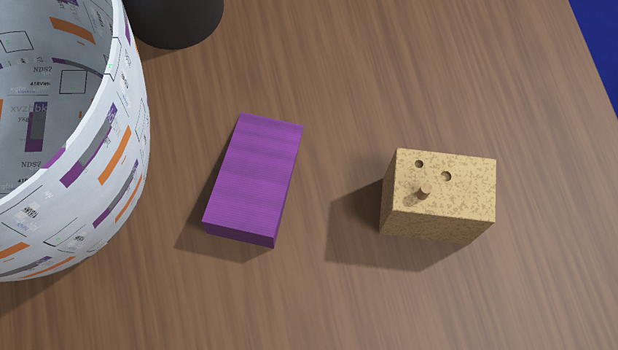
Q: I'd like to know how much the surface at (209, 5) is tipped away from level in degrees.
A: approx. 88°
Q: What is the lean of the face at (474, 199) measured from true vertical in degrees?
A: approx. 90°
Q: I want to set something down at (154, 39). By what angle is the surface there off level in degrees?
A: approx. 88°
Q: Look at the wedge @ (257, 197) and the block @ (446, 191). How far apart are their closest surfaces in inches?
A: approx. 3 inches
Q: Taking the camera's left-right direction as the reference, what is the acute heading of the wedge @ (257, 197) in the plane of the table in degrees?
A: approx. 77°
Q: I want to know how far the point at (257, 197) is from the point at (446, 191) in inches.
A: approx. 5 inches
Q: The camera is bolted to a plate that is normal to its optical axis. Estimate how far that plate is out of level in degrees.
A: approx. 19°
